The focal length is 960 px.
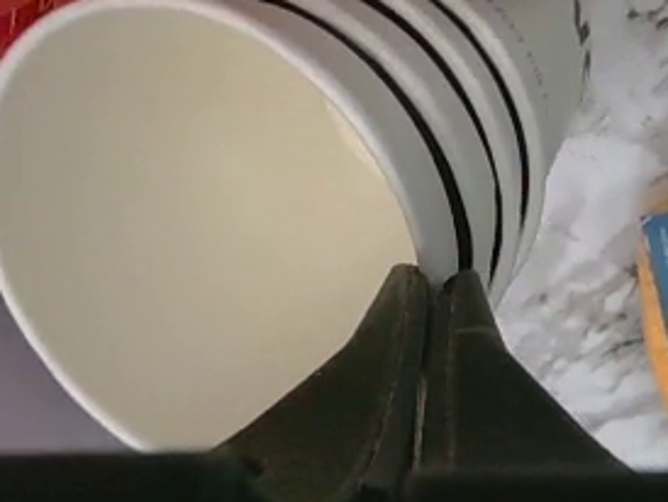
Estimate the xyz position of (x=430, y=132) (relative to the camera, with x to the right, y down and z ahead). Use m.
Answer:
(0.015, -0.018, 0.148)

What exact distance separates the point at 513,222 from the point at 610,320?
0.604 feet

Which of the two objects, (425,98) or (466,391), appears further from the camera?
(425,98)

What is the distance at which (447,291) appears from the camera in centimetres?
13.1

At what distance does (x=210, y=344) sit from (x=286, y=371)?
0.051 feet

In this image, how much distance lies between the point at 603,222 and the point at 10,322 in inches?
10.05

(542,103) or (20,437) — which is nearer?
(542,103)

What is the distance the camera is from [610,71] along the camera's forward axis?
0.996 feet

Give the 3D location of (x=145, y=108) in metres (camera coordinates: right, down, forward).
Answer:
(-0.034, -0.026, 0.181)

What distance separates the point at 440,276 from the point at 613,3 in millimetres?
188

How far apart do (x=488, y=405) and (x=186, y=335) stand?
111 millimetres

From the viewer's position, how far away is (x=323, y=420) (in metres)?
0.088

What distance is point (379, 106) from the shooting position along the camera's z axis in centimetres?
13.9

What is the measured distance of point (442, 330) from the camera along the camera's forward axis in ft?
0.374

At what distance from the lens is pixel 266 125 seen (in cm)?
19.6

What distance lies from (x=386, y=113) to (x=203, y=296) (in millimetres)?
71

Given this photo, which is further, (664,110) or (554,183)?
(554,183)

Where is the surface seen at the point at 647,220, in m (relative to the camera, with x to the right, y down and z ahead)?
(0.097, -0.009, 0.287)

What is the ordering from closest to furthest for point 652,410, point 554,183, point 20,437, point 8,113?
1. point 8,113
2. point 554,183
3. point 652,410
4. point 20,437

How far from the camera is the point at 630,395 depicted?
0.355 meters

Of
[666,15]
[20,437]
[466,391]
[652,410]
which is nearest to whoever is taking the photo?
[466,391]

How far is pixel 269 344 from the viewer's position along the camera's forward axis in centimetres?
19.5

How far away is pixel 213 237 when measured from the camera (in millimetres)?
198
